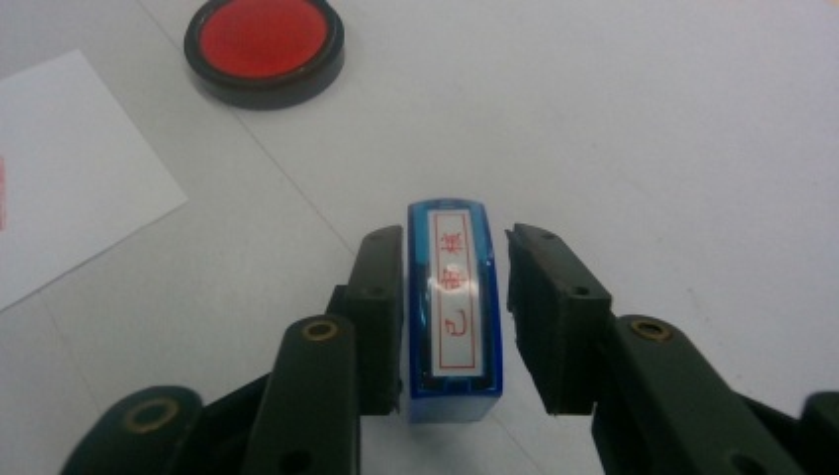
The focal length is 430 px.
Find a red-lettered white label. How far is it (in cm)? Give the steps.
Location: (452, 280)
Opposite edges: (453, 210), (457, 374)
Size in the image = sqrt((457 - 453)^2 + (374 - 210)^2) = 164 px
True size ≈ 3.2 cm
Depth = focal length * true size / size in the image = 430 * 3.2 / 164 = 8.4 cm
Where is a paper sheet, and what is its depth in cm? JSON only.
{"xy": [88, 187], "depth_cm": 16.4}
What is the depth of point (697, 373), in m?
0.060
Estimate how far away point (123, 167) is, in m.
0.169
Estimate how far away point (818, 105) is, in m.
0.202
